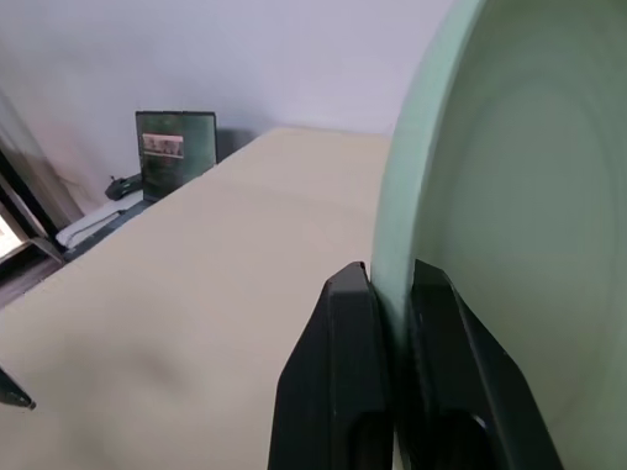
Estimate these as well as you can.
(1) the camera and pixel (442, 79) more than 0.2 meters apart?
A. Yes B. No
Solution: B
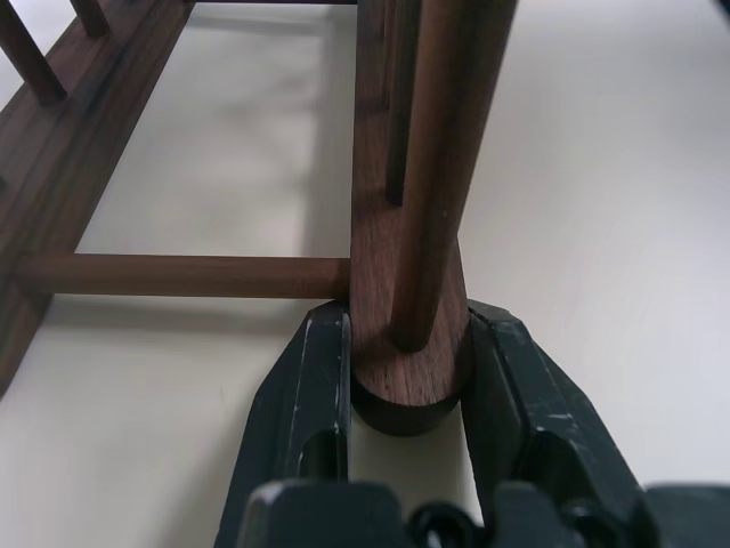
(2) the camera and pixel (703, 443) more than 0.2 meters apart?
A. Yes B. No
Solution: B
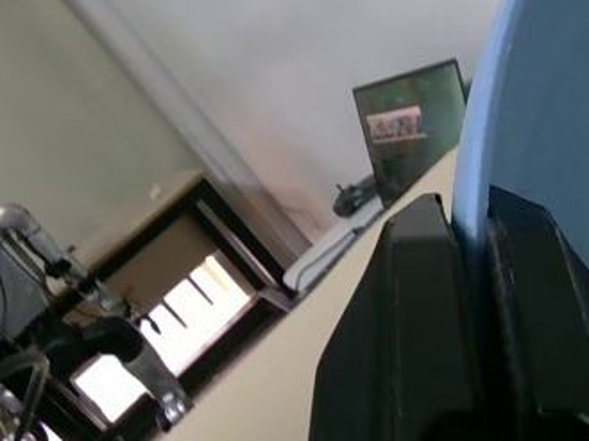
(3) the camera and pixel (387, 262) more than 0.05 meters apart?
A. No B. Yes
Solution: B
